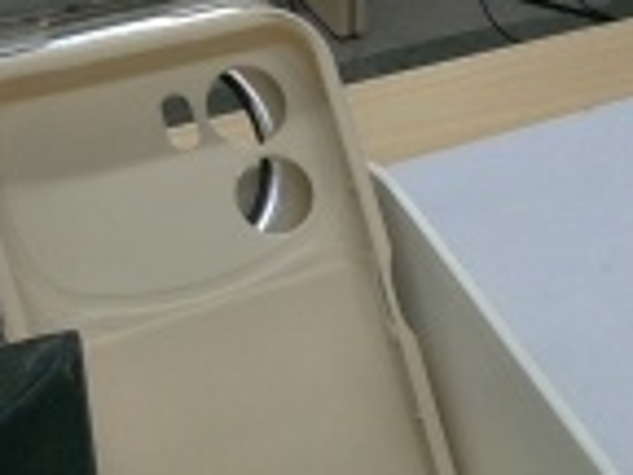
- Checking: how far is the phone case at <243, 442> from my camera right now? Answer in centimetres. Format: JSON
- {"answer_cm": 21.4}
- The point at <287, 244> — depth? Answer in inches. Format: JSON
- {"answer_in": 8.7}
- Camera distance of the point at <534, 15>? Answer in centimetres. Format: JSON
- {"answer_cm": 189.4}
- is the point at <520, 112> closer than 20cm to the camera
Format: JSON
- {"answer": false}
